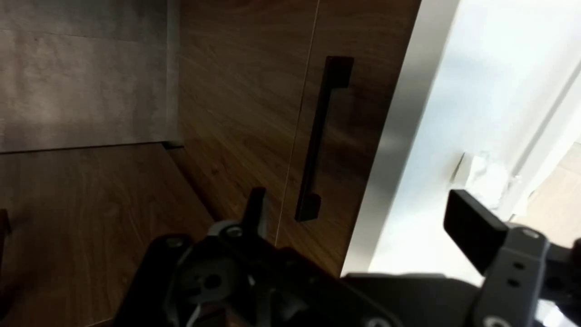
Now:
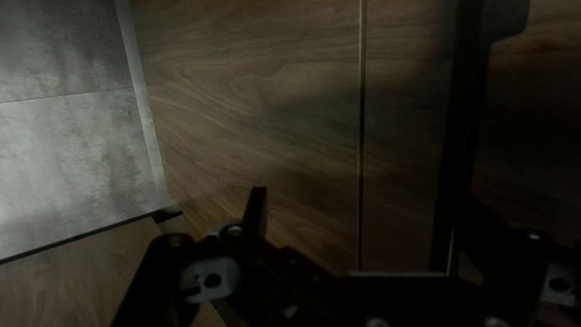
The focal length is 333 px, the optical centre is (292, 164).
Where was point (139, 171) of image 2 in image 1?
[156, 108]
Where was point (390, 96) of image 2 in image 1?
[312, 97]
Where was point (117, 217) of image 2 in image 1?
[133, 139]
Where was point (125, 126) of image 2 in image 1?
[154, 72]
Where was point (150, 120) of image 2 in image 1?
[173, 71]
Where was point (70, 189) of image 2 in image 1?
[105, 109]
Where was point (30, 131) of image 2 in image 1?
[87, 60]
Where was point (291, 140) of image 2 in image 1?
[270, 107]
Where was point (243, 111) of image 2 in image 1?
[248, 85]
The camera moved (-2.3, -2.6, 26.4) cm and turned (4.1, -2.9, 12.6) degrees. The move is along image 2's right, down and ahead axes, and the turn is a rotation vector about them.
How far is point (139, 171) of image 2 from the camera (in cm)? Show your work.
Same point in image 1: (156, 108)
Lens distortion: small
Without the rotation = (156, 108) rotated by (-4.1, 2.9, -12.6) degrees = (170, 161)
Parallax in x = 170 - 139 = 31 px
Pixels from centre = 170 - 292 = -122 px
Depth = (focal length · move right - pixels from centre · move ahead) / parallax = (333 · (-2.3) - (-122) · 26.4) / 31 = (-765.9 - (-3220.8)) / 31 = 2454.9 / 31 = 79.2 cm
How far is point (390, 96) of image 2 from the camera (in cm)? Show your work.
Same point in image 1: (312, 97)
Lens distortion: small
Without the rotation = (312, 97) rotated by (-4.1, 2.9, -12.6) degrees = (316, 117)
Parallax in x = 316 - 390 = -74 px
Pixels from centre = 316 - 292 = 24 px
Depth = (focal length · move right - pixels from centre · move ahead) / parallax = (333 · (-2.3) - 24 · 26.4) / (-74) = (-765.9 - 633.6) / (-74) = -1399.5 / (-74) = 18.9 cm
